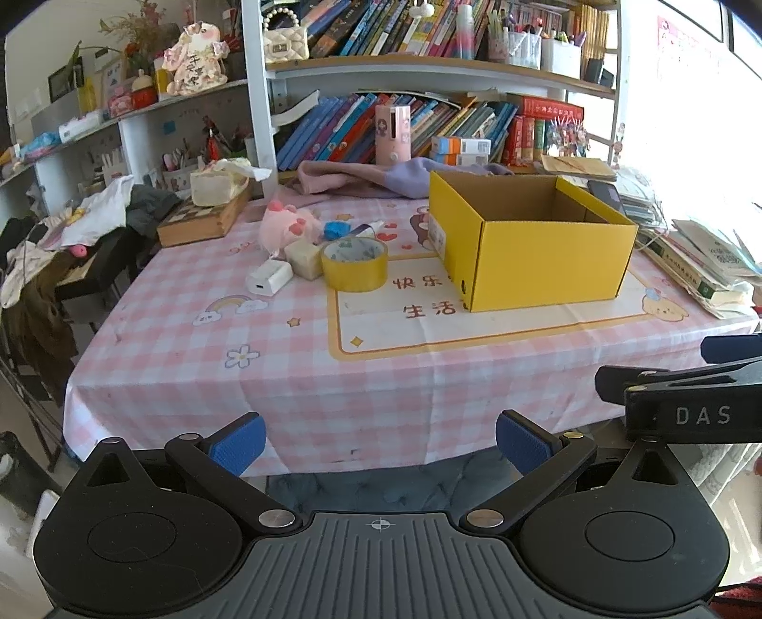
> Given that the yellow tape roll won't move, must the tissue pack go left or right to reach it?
right
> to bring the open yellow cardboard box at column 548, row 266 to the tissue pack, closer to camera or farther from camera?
farther
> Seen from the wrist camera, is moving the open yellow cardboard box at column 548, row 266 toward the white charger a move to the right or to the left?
left
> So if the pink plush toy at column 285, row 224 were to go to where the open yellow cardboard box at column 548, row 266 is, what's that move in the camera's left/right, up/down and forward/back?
right 13.5 inches, down 3.1 inches and back 4.2 inches
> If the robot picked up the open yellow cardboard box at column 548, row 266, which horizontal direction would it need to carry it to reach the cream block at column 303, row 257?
left
